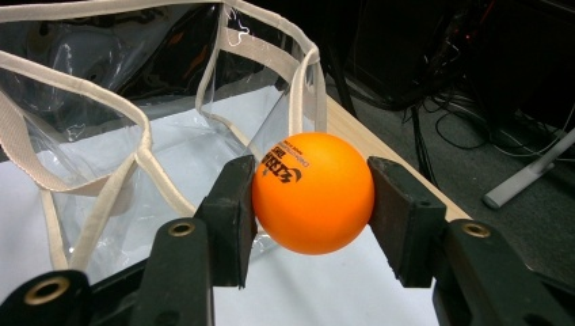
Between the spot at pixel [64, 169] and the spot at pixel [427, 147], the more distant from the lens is the spot at pixel [427, 147].
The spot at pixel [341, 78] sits 1472 mm from the camera.
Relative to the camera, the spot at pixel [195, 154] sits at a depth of 407 mm.
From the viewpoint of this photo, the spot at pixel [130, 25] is 275 mm away.
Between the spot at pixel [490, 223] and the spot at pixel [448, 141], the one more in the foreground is the spot at pixel [490, 223].
